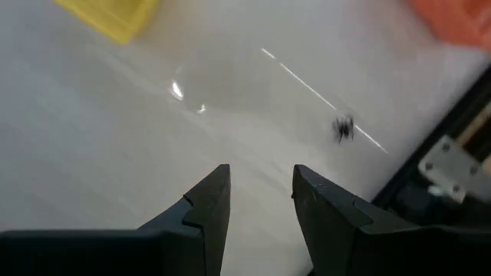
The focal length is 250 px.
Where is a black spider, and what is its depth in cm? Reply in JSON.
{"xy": [343, 125], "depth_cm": 30.3}
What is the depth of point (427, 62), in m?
0.29
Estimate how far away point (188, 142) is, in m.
0.29
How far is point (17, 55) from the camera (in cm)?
25.6
